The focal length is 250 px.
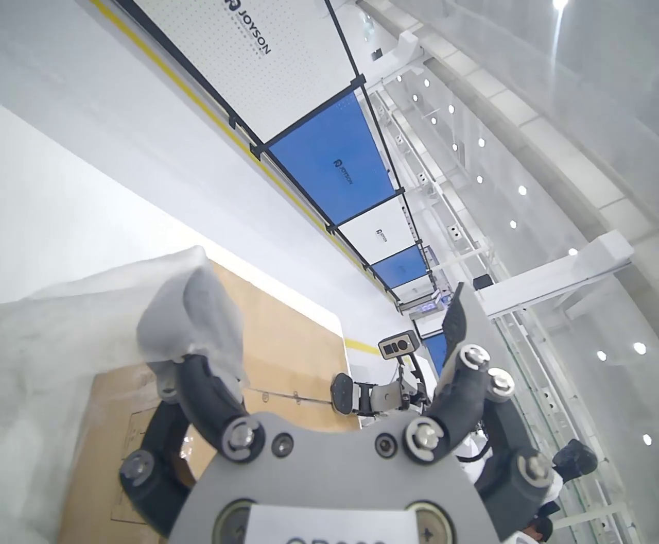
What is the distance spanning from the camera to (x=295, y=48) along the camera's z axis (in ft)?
5.70

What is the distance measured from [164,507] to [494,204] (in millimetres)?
7752

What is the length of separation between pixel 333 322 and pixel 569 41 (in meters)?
5.70

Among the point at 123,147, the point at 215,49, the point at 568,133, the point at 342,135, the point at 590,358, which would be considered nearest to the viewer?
the point at 123,147

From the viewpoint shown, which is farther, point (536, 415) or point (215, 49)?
point (536, 415)

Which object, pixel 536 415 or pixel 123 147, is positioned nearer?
pixel 123 147

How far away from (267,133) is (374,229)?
192.2cm

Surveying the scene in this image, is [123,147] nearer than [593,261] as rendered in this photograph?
Yes

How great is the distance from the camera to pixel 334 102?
209.2cm

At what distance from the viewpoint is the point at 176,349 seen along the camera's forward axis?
0.07 m

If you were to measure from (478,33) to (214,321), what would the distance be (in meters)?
7.43

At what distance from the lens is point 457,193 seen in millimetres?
6713

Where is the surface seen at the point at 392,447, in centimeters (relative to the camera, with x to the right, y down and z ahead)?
(1.4, 4.3, 5.9)

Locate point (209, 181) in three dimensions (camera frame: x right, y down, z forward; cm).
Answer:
(-80.5, -58.9, 155.1)

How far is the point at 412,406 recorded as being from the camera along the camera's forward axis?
0.35 metres

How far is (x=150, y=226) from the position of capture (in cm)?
38.5

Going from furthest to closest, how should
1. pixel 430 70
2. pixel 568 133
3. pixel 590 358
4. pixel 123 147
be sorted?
pixel 430 70, pixel 590 358, pixel 568 133, pixel 123 147

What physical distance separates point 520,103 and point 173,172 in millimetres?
6517

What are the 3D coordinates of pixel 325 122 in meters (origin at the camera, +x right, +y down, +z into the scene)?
(-0.086, -1.370, 2.216)

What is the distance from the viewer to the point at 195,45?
159.1 centimetres

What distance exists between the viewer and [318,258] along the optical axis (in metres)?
2.70

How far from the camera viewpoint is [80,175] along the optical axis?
31.2cm

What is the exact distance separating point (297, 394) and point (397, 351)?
0.681 ft
